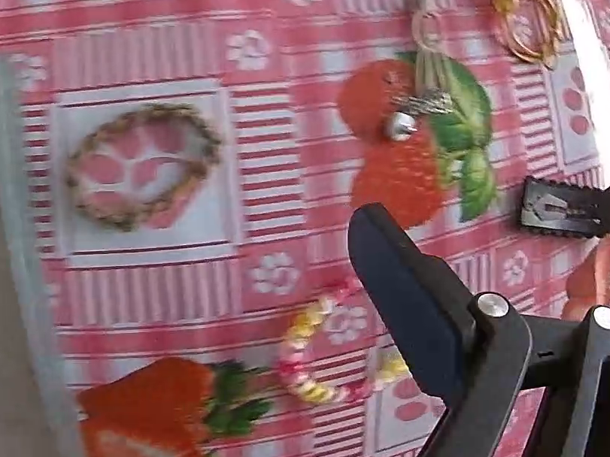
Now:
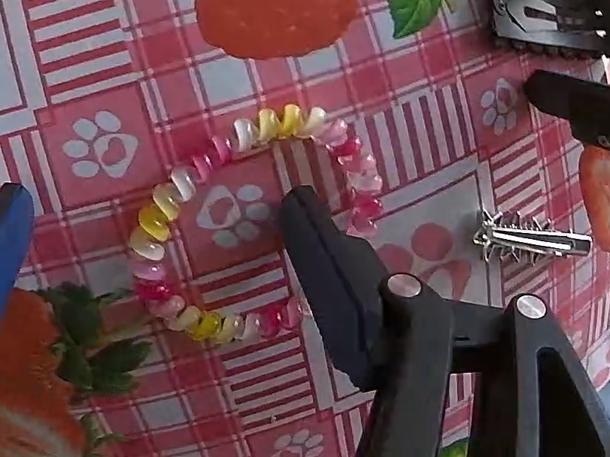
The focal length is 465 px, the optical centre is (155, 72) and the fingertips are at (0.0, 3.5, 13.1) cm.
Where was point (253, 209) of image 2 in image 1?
[357, 322]
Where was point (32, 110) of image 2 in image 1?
[234, 245]
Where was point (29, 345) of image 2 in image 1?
[188, 399]
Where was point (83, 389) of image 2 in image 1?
[215, 432]
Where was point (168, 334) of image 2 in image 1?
[288, 396]
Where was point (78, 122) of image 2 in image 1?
[264, 257]
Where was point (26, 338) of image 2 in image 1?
[187, 395]
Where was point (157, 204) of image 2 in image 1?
[307, 314]
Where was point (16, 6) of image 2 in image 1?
[234, 172]
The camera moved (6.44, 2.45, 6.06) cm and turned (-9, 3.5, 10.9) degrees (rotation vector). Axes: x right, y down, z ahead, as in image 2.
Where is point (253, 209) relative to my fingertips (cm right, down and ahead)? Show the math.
Match in image 1: (357, 322)
Lens distortion: too large to triangulate
Depth by eye ≈ 12.2 cm
Right of the camera ≈ 2.7 cm
Down from the camera ≈ 3.8 cm
From the fingertips = (right, down, depth) − fingertips = (2.7, 3.8, 12.2) − (0.0, 3.5, 13.1) = (2.7, 0.3, -0.9) cm
Between the fingers? maybe
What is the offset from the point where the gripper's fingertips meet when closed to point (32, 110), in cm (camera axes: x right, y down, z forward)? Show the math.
Match in image 1: (234, 245)
Lens distortion: small
With the camera's turn undone = (234, 245) rotated by (9, -3.5, -10.9) degrees = (225, 151)
Parallax in x = 225 − 32 = 193 px
Pixels from centre = 225 − 155 = 70 px
Depth = (focal length × move right − pixels from centre × move ahead) ÷ parallax = (465 × 6.44 − 70 × 6.06) ÷ 193 = (2994.6 − 424.2) ÷ 193 = 2570.4 ÷ 193 = 13.3 cm
Right of the camera = (x − centre x) × depth ÷ focal length = (32 − 155) × 13.3 ÷ 465 = -3.5 cm
Down from the camera = (y − centre y) × depth ÷ focal length = (110 − 72) × 13.3 ÷ 465 = 1.1 cm
From the fingertips = (right, down, depth) − fingertips = (-3.5, 1.1, 13.3) − (0.0, 3.5, 13.1) = (-3.5, -2.4, 0.2) cm
Between the fingers? no
